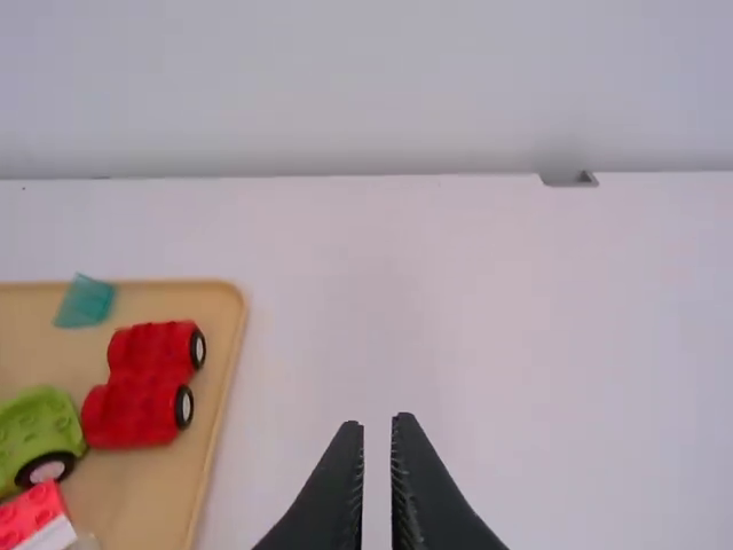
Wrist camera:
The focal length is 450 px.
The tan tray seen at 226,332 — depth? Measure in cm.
35.2

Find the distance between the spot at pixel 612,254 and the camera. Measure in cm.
43.4

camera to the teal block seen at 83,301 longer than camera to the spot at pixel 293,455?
yes

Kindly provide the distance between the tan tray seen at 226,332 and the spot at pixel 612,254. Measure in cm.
36.4

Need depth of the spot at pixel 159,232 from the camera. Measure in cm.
45.4

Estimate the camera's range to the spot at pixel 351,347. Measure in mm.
350

